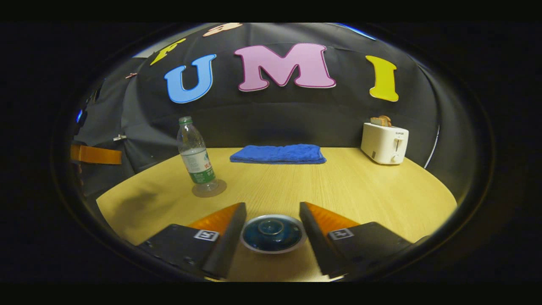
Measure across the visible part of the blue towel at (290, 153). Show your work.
True span ≈ 36.9 cm
Edges: (234, 153), (321, 153)
Span in the image = 321 - 234 = 87 px
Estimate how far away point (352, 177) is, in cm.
34.7
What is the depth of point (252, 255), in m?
0.15
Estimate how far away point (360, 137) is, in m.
0.56
